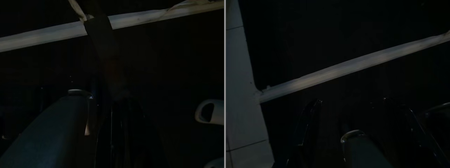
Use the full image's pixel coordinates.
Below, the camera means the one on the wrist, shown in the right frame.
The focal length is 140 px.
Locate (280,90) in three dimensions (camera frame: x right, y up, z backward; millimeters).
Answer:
(-282, -40, -647)

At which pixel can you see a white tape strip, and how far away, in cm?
(348, 67), 65.5 cm

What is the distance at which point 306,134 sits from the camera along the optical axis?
0.070 m

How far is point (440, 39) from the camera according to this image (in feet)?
2.363

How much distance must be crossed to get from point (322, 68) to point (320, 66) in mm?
16

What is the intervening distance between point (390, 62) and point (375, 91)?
0.162 m

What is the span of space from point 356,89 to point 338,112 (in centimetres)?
13.2

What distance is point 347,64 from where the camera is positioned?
0.659m

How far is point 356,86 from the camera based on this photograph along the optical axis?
648 mm

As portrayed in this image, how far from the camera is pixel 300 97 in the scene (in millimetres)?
641

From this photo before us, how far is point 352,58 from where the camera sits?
2.182 ft

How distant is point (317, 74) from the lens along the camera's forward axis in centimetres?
64.9

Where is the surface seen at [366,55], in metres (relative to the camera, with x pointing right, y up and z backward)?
(0.121, 0.125, -0.674)

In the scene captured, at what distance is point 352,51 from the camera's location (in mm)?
674

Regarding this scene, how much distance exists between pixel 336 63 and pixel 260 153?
1.700 ft
